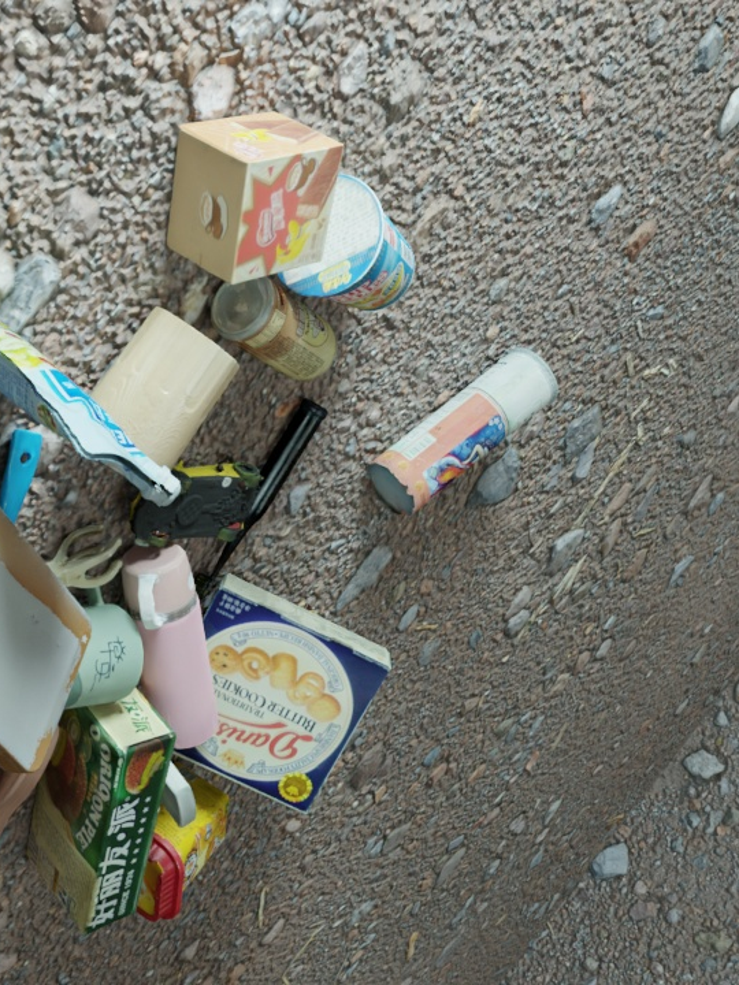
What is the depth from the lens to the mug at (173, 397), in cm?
97.0
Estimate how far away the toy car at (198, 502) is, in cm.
108.3
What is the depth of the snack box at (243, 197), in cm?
91.1
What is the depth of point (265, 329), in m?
0.99
